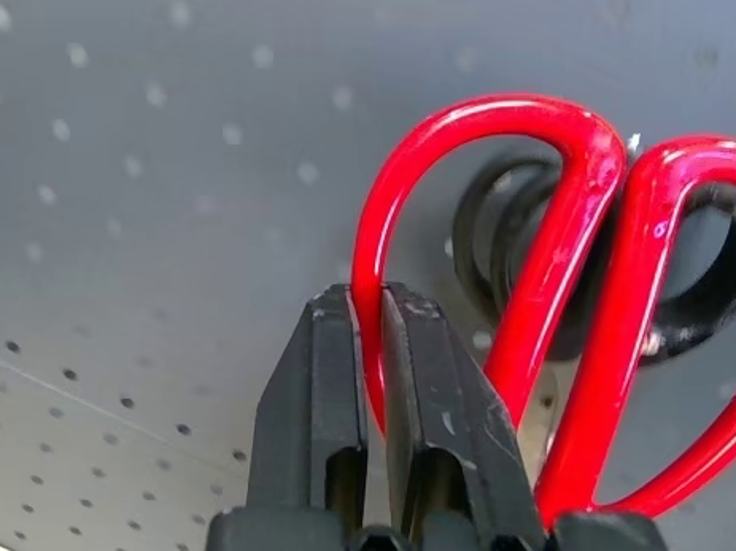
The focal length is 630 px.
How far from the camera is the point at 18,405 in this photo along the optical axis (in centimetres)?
24.4

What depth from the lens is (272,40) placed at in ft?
0.532

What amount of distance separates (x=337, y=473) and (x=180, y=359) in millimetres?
157

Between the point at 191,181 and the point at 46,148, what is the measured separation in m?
0.047

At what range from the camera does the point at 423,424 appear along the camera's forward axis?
0.080 meters

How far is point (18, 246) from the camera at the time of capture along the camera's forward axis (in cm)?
20.5

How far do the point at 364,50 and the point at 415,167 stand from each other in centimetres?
6.4

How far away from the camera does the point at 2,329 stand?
0.735 ft

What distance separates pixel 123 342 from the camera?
0.220 metres

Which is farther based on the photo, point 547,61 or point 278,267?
point 278,267

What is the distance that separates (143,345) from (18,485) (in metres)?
0.114

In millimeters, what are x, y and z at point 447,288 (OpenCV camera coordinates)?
(24, 4, 194)

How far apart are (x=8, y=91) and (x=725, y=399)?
0.238m

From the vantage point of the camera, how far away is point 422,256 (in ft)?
0.622

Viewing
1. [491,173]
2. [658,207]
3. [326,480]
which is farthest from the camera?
[491,173]

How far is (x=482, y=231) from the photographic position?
0.153 meters

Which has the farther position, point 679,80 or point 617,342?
point 679,80

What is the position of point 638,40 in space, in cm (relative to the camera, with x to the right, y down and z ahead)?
(6.4, -5.6, 15.4)

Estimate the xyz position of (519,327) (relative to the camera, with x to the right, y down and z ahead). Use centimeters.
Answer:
(2.6, 0.9, 11.3)

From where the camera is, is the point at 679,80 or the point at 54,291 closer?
the point at 679,80

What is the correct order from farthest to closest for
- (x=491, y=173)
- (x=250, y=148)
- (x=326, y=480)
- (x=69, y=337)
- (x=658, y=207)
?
(x=69, y=337) → (x=250, y=148) → (x=491, y=173) → (x=658, y=207) → (x=326, y=480)

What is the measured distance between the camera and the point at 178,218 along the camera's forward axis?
192 mm

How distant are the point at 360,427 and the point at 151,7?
0.437 ft
